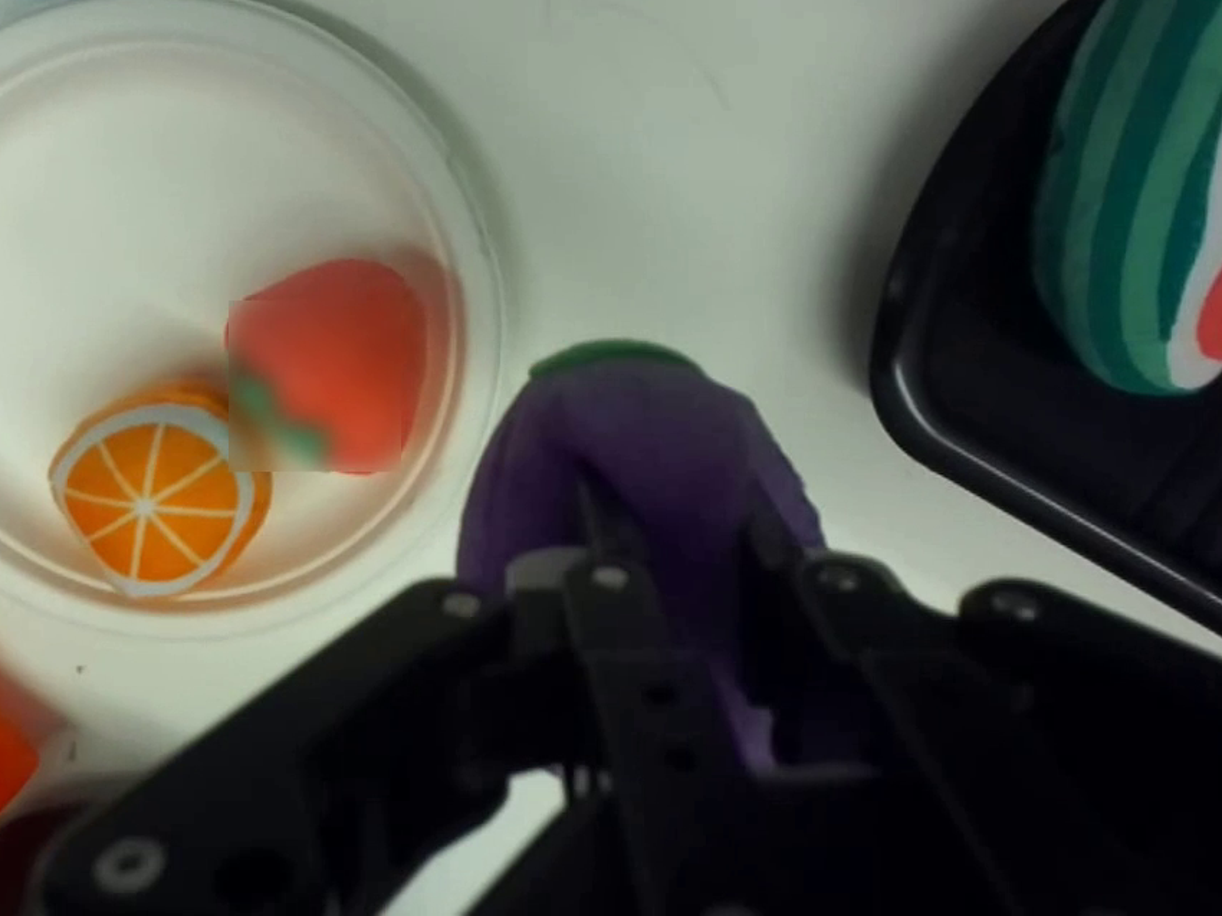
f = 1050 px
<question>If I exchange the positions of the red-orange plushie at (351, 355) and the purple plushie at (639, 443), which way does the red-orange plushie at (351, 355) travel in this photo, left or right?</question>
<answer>Right</answer>
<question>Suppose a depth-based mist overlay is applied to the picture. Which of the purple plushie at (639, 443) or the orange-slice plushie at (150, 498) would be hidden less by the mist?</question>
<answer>The purple plushie</answer>
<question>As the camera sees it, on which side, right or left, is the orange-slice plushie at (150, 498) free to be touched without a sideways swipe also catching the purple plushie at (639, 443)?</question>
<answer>Left</answer>
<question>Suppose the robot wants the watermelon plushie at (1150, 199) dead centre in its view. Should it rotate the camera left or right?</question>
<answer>Right</answer>
